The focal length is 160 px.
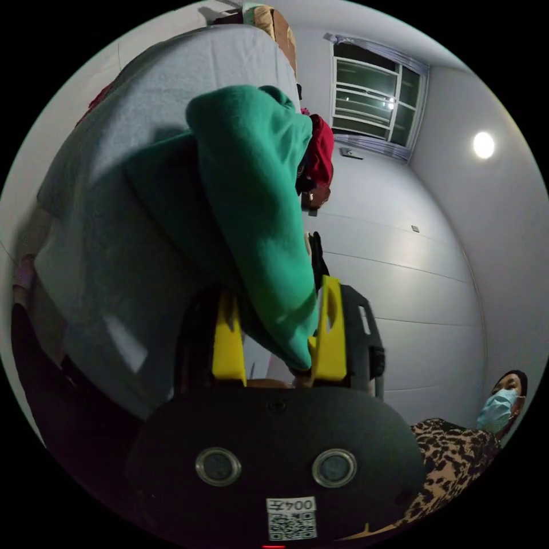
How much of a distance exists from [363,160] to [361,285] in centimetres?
237.5

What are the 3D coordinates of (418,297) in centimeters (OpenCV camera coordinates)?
(125.3, 14.8, 109.6)

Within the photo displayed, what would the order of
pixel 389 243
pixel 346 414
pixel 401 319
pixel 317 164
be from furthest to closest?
pixel 389 243, pixel 401 319, pixel 317 164, pixel 346 414

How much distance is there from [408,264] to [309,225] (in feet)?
3.455

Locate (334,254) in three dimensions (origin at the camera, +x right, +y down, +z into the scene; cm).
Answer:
(49.2, -22.6, 133.3)

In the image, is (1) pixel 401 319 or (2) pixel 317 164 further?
(1) pixel 401 319

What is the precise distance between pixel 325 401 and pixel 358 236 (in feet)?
5.341

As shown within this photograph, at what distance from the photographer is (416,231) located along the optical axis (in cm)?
138.8

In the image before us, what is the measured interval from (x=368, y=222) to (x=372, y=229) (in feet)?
0.295

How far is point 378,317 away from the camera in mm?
1063

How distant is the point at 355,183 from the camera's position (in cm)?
175.3

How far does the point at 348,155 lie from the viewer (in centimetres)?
201.4

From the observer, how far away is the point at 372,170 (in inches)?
75.17

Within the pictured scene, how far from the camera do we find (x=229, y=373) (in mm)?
62

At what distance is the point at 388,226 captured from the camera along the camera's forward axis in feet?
4.716

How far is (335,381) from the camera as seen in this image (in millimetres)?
59

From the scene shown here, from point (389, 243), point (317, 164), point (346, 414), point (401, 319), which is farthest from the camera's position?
point (389, 243)

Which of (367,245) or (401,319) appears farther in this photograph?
(367,245)

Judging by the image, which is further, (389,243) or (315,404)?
(389,243)

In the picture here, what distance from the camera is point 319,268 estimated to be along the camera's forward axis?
2.798 feet

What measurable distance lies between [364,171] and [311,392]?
279.9cm

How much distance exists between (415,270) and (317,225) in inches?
42.03

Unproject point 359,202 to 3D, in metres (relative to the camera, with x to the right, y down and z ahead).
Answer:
(0.959, -0.914, 1.600)
